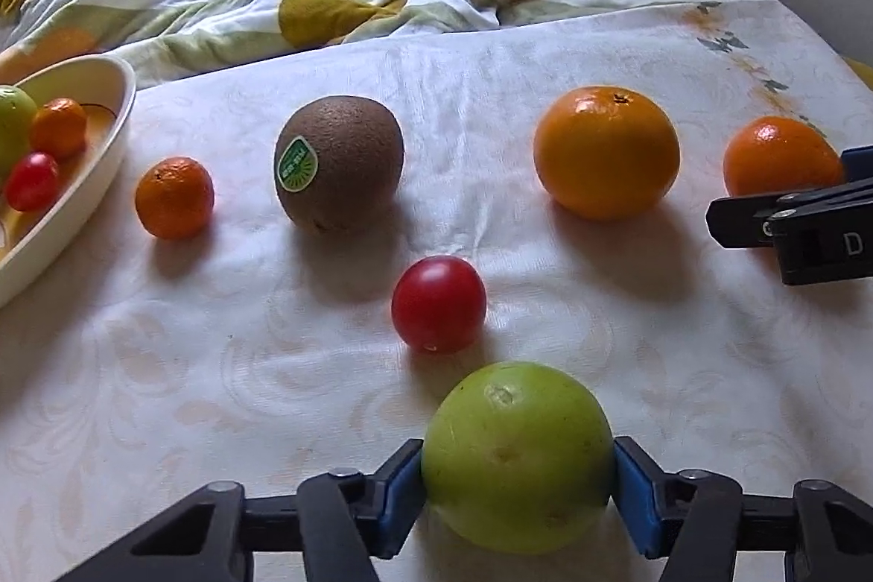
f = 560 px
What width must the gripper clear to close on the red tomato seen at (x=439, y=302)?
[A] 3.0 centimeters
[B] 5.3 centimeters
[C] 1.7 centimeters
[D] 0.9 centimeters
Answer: A
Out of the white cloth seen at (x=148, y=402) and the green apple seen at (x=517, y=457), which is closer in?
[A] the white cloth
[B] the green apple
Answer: B
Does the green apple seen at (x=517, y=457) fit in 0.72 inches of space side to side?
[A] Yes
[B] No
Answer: B
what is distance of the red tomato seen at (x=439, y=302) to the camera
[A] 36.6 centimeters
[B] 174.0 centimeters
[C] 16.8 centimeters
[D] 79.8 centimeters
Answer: C
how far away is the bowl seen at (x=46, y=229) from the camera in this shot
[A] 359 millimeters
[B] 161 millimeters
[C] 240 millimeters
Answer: B
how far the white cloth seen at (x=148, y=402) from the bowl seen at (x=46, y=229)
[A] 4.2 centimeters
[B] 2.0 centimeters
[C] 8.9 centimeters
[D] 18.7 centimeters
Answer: C
